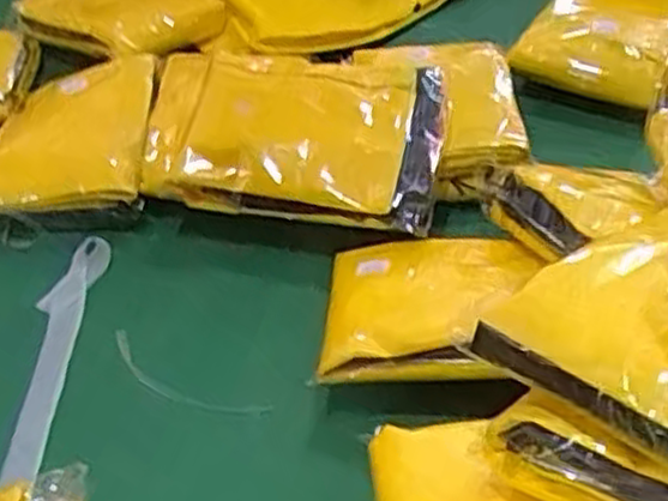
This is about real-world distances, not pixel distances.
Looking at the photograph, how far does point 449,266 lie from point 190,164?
1.227ft

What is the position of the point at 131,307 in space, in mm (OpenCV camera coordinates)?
(-261, 73, 1119)

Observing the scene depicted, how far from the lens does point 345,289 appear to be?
104.2 centimetres

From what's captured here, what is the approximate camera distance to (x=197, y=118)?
3.935ft

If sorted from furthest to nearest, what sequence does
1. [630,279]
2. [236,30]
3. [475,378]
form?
[236,30]
[475,378]
[630,279]

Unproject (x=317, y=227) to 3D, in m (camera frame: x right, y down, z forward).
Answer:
(-0.022, -0.030, 1.138)

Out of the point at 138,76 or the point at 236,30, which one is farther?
the point at 236,30

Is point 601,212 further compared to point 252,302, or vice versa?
point 252,302

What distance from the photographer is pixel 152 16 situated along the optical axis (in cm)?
149.0

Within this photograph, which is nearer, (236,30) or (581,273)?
(581,273)

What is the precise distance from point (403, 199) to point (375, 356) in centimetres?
24.8

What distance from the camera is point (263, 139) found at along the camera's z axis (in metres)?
1.116

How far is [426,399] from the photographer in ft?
3.057

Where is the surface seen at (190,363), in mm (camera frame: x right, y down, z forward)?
(-171, 135, 1037)

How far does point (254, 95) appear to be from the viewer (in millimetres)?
1137

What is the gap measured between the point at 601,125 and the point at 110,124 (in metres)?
0.732

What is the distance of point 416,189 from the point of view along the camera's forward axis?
1095mm

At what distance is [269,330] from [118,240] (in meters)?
0.279

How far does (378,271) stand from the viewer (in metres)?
1.039

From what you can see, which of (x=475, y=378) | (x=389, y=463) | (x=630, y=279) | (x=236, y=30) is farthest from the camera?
(x=236, y=30)

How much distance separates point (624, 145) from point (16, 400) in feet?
3.053

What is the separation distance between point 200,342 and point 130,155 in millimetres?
317

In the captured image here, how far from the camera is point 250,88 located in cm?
115.5
